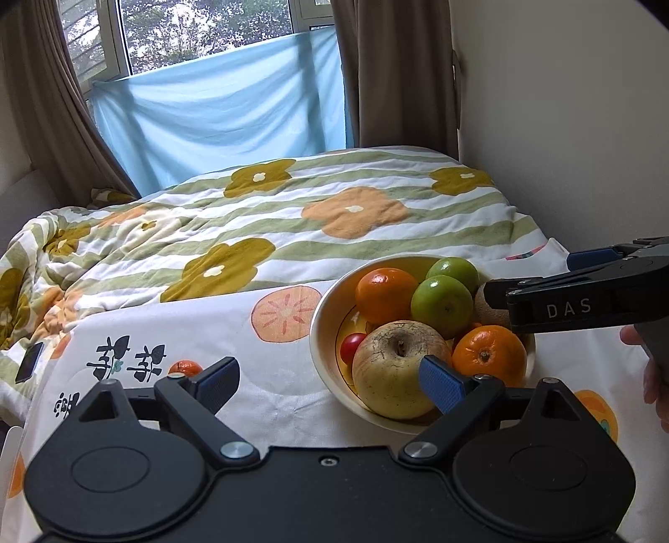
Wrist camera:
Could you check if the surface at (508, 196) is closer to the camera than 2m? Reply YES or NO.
YES
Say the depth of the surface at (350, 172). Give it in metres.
1.031m
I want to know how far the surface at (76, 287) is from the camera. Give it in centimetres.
78.4cm
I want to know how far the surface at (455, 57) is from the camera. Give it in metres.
0.987m
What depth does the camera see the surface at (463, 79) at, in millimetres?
1033mm
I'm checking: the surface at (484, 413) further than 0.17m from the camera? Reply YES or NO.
NO
